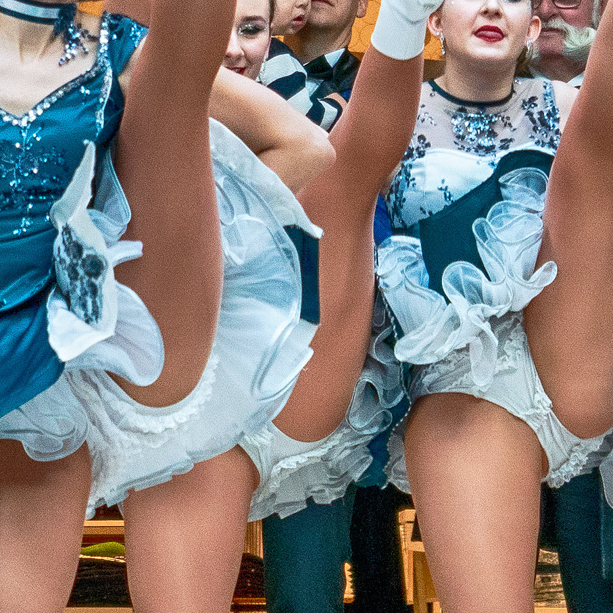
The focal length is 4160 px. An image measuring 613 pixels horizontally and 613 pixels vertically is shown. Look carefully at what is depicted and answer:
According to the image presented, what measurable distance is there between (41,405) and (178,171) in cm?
33

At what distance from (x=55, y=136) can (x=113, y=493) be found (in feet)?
1.93

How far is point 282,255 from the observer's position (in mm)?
5579

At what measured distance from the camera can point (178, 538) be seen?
6305mm

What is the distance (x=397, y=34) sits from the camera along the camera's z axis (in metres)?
6.11

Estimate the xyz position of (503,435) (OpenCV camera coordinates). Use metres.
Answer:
(0.30, 0.20, 6.38)

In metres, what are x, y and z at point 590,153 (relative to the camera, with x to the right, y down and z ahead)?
(0.42, -0.22, 6.09)

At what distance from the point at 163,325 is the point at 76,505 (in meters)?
0.25

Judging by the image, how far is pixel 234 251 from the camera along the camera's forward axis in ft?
18.1

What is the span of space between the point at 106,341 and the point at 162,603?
4.37 ft

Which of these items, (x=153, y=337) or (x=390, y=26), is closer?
(x=153, y=337)

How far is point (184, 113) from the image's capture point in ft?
16.5

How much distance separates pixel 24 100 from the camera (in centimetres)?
517

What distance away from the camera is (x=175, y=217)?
5.11 metres

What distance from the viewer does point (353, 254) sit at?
6.46 meters

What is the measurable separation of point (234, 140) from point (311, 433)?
3.90ft

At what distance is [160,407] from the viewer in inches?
208

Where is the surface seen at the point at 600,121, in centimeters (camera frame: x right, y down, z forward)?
(42, -27, 598)

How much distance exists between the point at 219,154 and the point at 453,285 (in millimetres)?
987
